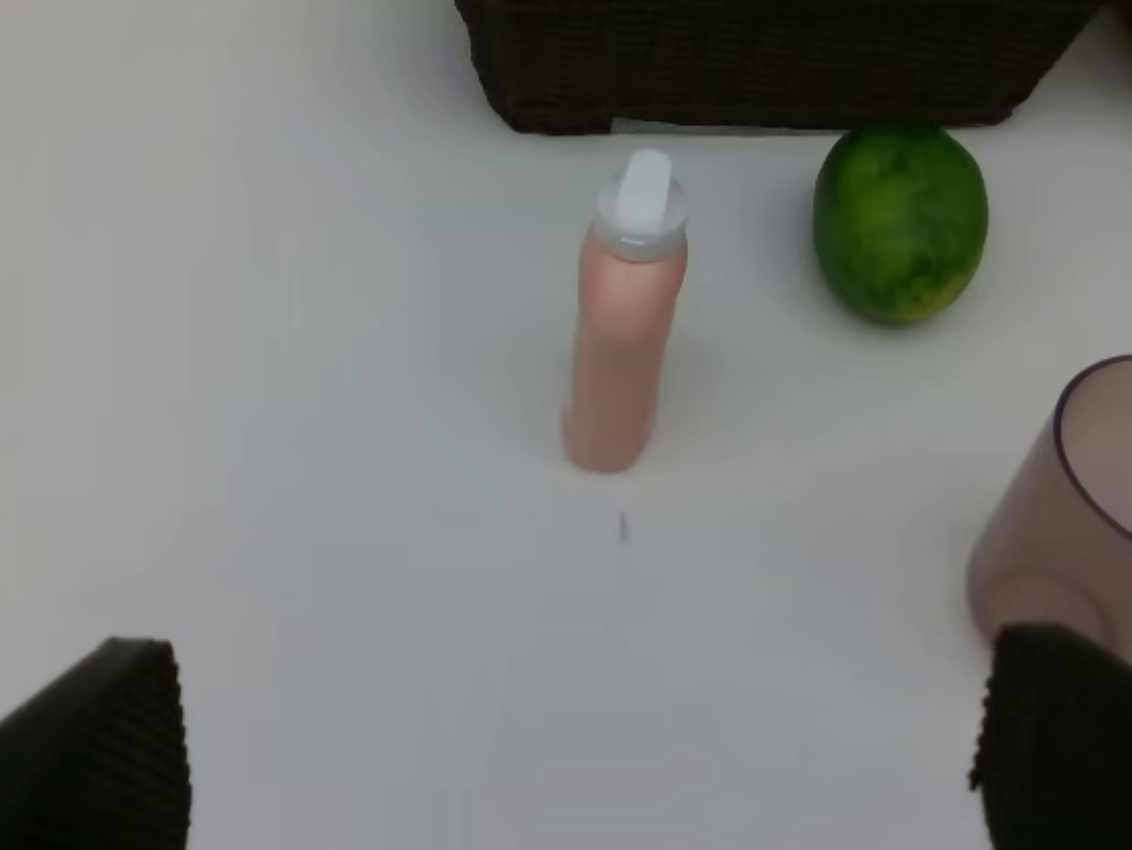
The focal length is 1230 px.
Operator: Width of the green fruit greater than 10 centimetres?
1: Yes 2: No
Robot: 2: No
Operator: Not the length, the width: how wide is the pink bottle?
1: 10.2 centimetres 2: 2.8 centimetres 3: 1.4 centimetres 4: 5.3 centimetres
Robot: 2: 2.8 centimetres
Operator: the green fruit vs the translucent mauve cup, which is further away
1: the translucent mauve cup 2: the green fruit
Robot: 2: the green fruit
